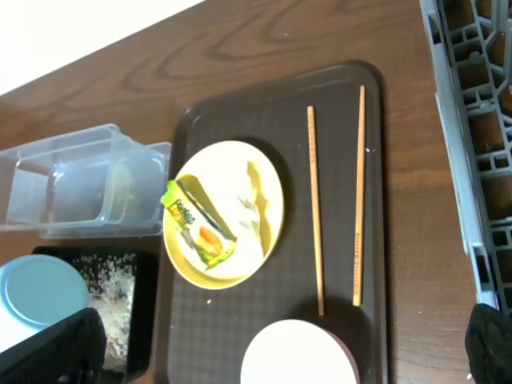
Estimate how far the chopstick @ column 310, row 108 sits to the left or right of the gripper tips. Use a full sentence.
Laterally, the chopstick @ column 310, row 108 lies away from the gripper tips by 3.6 centimetres right.

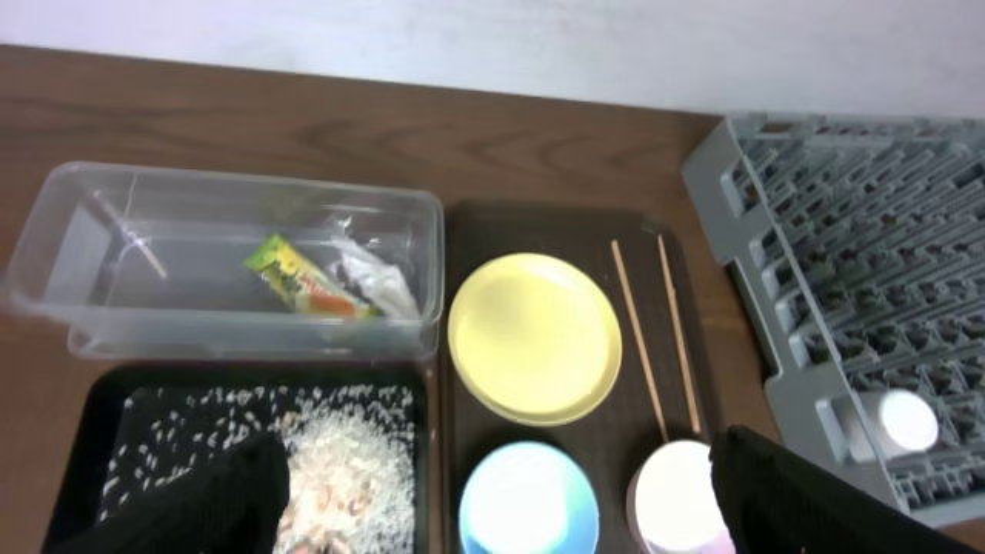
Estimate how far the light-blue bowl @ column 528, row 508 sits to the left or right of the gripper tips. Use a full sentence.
Laterally, the light-blue bowl @ column 528, row 508 lies away from the gripper tips by 2.9 centimetres right.

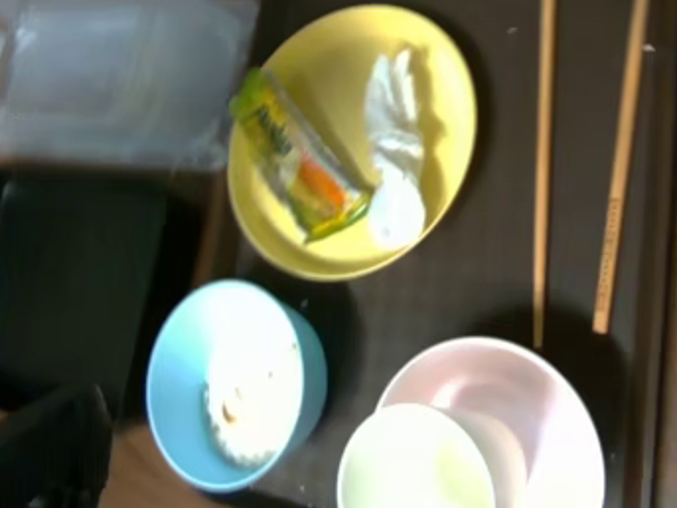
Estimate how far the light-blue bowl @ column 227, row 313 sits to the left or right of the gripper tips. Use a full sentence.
Laterally, the light-blue bowl @ column 227, row 313 lies away from the gripper tips by 12.1 centimetres left.

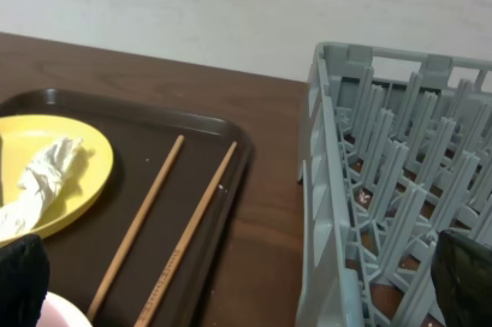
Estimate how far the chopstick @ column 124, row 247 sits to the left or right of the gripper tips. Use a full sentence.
Laterally, the chopstick @ column 124, row 247 lies away from the gripper tips by 8.4 centimetres left.

